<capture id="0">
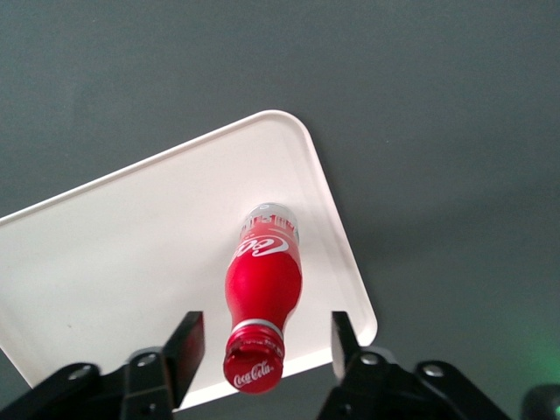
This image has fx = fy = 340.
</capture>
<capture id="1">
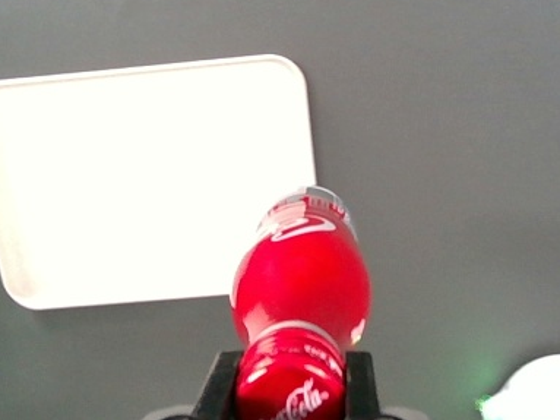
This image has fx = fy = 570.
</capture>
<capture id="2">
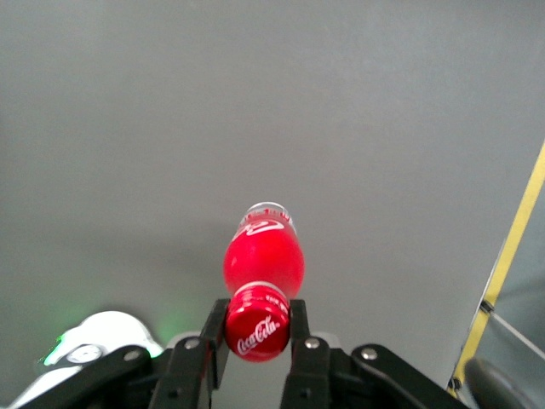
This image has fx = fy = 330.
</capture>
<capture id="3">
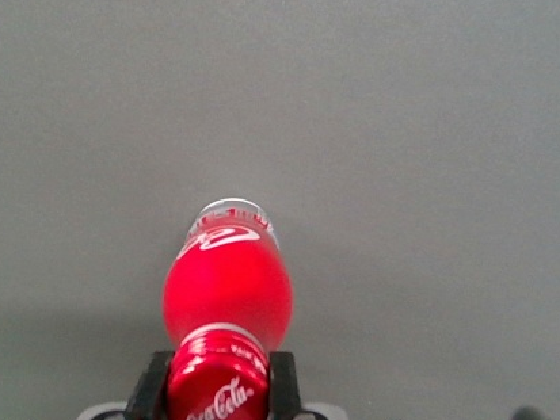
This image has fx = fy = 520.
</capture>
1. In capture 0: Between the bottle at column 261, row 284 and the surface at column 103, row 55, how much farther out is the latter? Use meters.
0.101 meters
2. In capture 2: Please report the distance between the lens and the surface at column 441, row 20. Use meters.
0.504 meters
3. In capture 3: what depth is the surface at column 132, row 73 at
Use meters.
0.297 meters
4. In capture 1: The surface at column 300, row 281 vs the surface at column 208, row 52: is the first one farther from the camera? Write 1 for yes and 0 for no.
0
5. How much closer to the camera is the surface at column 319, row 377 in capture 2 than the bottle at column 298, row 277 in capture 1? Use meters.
0.089 meters
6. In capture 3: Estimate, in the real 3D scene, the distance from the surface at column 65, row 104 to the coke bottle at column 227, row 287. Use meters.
0.185 meters
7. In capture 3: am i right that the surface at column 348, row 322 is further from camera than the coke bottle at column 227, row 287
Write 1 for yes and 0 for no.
1
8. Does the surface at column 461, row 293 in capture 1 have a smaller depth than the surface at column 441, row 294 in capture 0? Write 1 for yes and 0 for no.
0
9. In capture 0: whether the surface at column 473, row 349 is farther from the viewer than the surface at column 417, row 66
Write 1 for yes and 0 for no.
1
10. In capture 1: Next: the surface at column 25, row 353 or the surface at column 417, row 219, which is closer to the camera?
the surface at column 417, row 219
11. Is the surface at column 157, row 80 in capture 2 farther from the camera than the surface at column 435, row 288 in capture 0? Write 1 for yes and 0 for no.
1
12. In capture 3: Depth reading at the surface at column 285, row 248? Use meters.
0.320 meters
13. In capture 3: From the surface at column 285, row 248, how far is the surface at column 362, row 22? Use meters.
0.140 meters
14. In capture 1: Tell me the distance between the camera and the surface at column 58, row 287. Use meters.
0.655 meters
